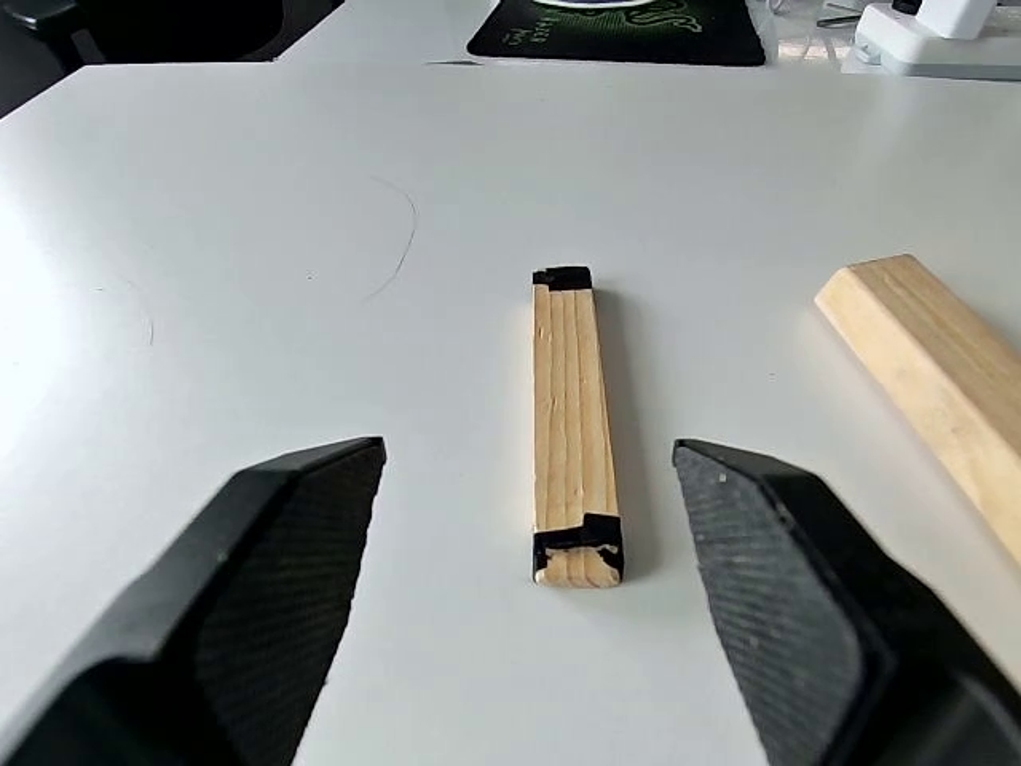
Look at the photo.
Give your best guess for how wide the loose crossbar at (575, 422) is. Measure in centimetres.

Approximately 2.4 centimetres.

Checking: how far is the loose crossbar at (575, 422) from my camera right now? Measure in centimetres.

15.3 centimetres or so.

